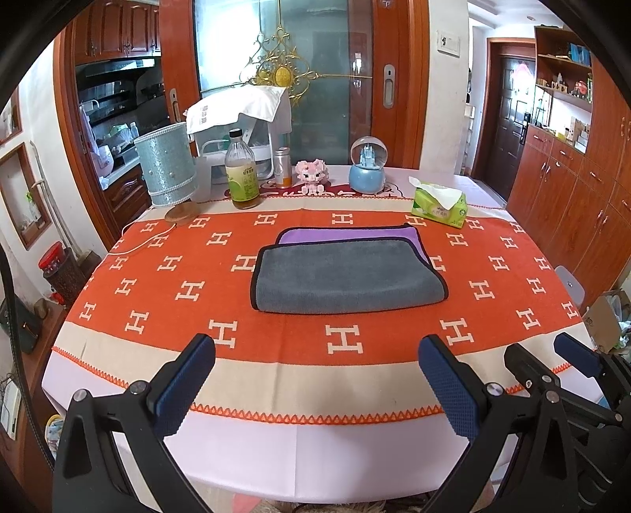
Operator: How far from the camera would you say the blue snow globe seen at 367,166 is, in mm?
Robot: The depth is 589 millimeters.
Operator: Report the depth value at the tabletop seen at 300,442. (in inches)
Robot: Estimated at 8.6 inches.
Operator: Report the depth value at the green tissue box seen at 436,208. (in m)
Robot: Close to 0.493 meters.
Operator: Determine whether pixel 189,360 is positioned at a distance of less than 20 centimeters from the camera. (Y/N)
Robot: Y
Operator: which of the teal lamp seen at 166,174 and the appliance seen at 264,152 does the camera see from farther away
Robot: My answer is the appliance.
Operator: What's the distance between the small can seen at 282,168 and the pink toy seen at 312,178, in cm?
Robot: Close to 9.1 centimeters.
